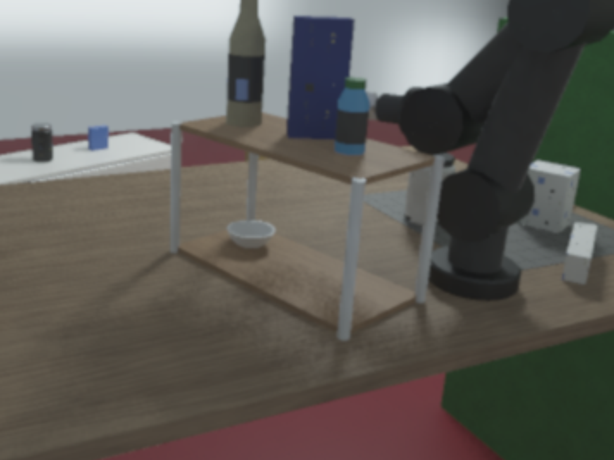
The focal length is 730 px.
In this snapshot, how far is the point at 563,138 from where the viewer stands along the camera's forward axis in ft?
6.386

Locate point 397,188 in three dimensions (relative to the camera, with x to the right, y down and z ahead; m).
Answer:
(0.202, -0.095, 1.681)

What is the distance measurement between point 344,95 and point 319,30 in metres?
0.113

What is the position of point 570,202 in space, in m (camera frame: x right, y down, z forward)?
(0.508, -0.056, 1.489)

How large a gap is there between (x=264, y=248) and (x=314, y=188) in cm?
40.1

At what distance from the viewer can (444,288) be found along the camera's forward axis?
1182mm

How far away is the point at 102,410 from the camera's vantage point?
819 millimetres

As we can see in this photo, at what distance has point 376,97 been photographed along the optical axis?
1250mm

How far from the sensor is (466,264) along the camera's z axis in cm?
118.1

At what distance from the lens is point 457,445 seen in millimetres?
2342

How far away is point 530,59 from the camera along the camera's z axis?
1037mm

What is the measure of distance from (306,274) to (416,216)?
35.8 centimetres

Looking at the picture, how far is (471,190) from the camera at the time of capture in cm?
112.3

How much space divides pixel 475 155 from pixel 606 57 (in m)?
0.863

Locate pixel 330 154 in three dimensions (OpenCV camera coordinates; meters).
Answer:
(0.033, -0.109, 1.052)

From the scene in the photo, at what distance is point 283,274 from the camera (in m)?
1.176
